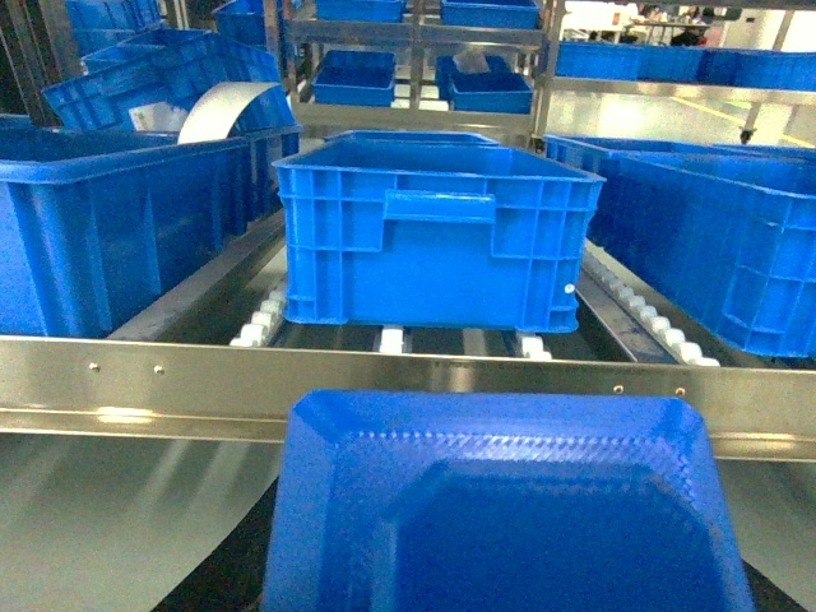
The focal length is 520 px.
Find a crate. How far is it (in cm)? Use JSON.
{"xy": [434, 235], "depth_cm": 49.4}
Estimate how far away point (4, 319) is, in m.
0.451
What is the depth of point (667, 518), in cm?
6.6
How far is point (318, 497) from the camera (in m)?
0.073
